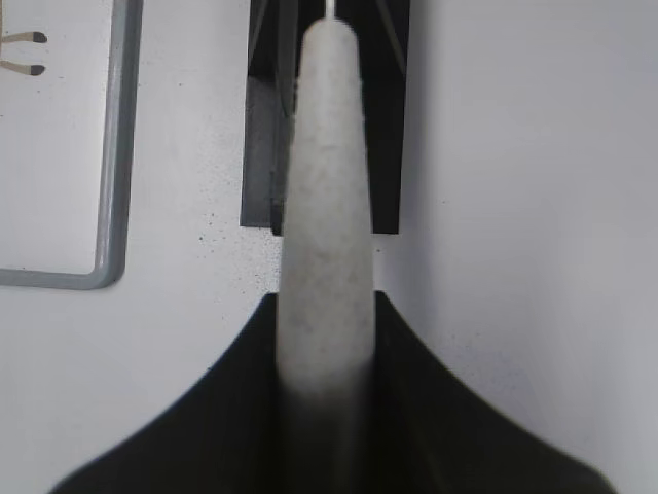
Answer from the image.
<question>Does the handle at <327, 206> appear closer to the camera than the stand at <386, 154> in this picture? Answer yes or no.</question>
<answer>Yes</answer>
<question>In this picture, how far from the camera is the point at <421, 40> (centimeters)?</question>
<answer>24.6cm</answer>
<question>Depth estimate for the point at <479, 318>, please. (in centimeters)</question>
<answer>24.7cm</answer>
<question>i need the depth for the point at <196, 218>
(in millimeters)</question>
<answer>247mm</answer>
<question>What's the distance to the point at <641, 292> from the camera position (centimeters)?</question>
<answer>24.7cm</answer>
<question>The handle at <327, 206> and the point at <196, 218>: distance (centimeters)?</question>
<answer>16.6cm</answer>
